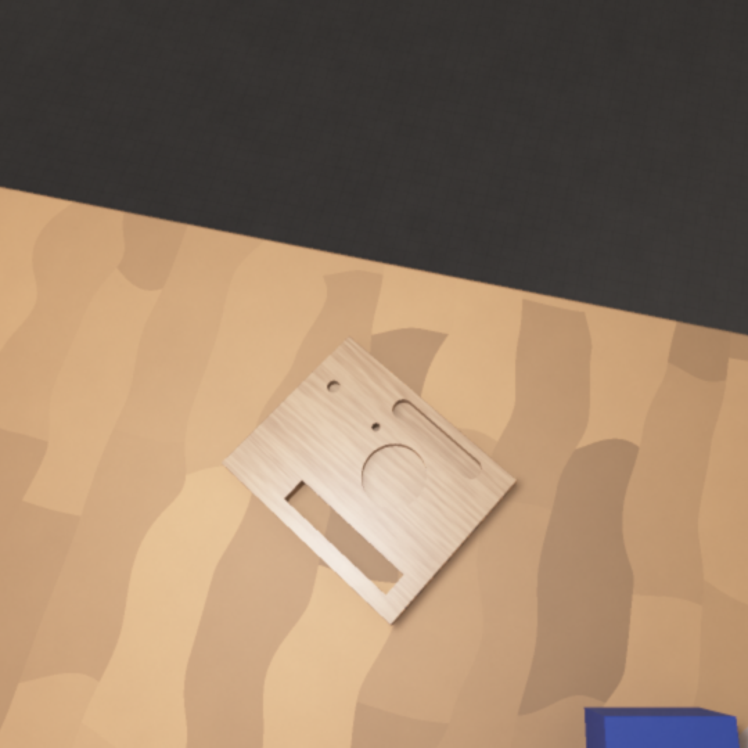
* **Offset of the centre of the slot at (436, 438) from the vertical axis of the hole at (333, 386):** 85 mm
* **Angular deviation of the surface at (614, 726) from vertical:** 90 deg
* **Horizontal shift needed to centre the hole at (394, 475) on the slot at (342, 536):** 54 mm
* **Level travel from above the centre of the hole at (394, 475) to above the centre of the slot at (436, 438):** 40 mm
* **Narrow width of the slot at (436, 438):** 16 mm
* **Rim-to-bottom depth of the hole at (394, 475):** 8 mm
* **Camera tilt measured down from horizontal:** 70 deg
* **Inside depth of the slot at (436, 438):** 9 mm
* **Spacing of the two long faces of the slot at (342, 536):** 18 mm
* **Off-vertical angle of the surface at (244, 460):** 90 deg
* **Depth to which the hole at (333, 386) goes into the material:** 9 mm
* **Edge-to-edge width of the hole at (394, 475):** 46 mm
